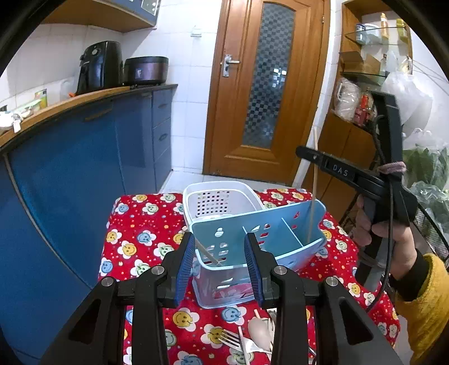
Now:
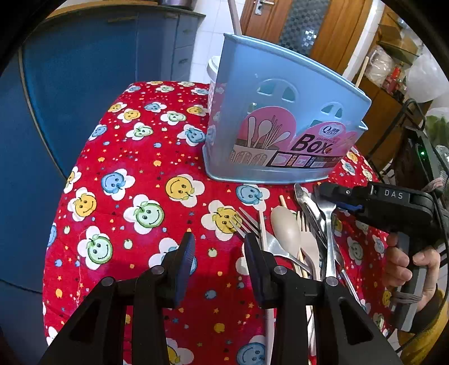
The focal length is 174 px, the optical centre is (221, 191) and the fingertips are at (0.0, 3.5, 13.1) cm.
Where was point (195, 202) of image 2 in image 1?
[194, 327]
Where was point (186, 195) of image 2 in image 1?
[188, 323]
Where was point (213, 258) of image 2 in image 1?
[212, 358]
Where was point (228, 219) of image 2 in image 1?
[218, 335]
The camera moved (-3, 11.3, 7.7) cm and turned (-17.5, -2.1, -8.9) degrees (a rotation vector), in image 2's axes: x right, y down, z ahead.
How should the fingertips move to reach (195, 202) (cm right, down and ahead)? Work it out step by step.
Same point in image 1: (194, 327)
Lens distortion: too large to triangulate
Depth ~ 16.8 cm
Right of the camera = (x - centre x) * depth / focal length = (195 - 221) * 16.8 / 174 = -2.5 cm
Down from the camera = (y - centre y) * depth / focal length = (202 - 191) * 16.8 / 174 = 1.1 cm
Offset = (right, down, depth) - fingertips = (-2.5, 1.1, 16.8) - (0.0, 3.5, 13.1) = (-2.5, -2.4, 3.7) cm
Is that point where the fingertips would close? no
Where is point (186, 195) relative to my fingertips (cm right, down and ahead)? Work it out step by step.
Same point in image 1: (188, 323)
Lens distortion: too large to triangulate
Depth ~ 17.0 cm
Right of the camera = (x - centre x) * depth / focal length = (186 - 221) * 17.0 / 174 = -3.4 cm
Down from the camera = (y - centre y) * depth / focal length = (195 - 191) * 17.0 / 174 = 0.4 cm
Offset = (right, down, depth) - fingertips = (-3.4, 0.4, 17.0) - (0.0, 3.5, 13.1) = (-3.4, -3.1, 3.9) cm
Is that point where the fingertips would close? no
